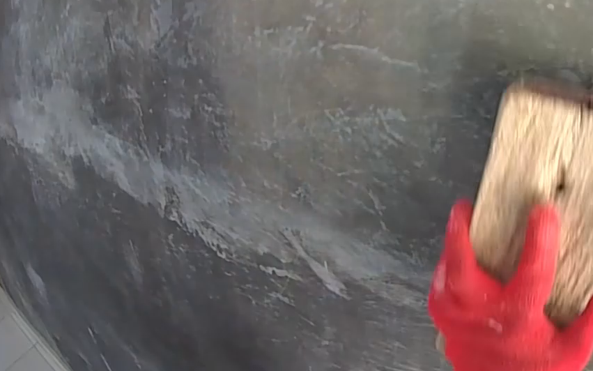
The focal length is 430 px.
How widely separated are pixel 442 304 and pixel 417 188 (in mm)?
90

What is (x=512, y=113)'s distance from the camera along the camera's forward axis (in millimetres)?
202

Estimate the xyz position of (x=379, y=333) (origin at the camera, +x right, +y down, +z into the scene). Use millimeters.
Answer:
(76, 146, 400)

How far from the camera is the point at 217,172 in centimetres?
43.0

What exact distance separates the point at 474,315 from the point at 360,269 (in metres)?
0.15

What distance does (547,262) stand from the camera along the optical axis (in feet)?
0.69

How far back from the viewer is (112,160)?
55.0cm

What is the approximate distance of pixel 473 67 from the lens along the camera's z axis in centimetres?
24.7

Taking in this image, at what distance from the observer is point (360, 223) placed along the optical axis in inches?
13.92

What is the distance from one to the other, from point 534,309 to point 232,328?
1.397ft

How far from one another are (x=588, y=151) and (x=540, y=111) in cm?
3.5

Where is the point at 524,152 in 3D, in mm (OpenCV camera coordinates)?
(122, -18, 207)

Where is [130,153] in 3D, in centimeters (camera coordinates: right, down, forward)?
(-21.4, -3.9, 51.4)

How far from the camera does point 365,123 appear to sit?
1.015 ft

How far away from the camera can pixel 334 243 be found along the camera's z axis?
38.0 cm

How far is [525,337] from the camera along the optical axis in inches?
8.68
